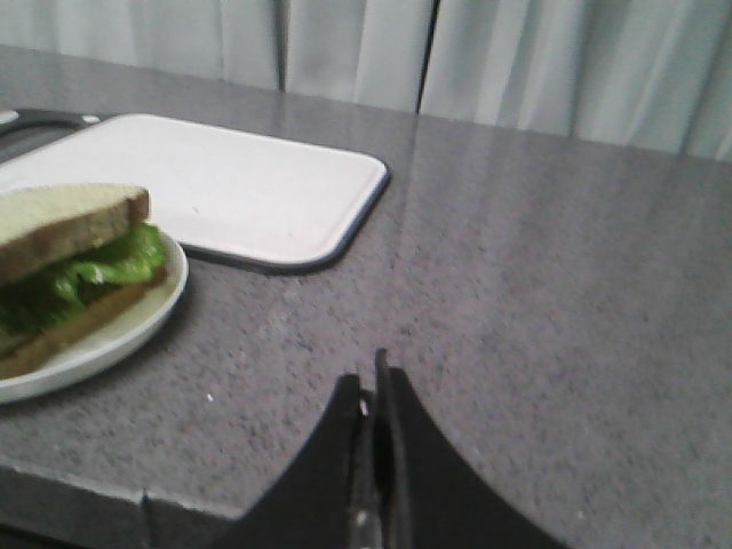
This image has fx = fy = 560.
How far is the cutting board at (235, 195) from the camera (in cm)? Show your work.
True size ≈ 30.9 cm
Edges: (21, 156), (362, 219)
Apparent size = √((362 - 21)² + (219 - 156)²) = 347 px
Distance = focal length · true size / apparent size = 560 · 30.9 / 347 = 49.9 cm
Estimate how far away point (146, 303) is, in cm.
33.6
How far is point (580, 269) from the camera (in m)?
0.432
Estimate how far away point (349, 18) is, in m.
0.745
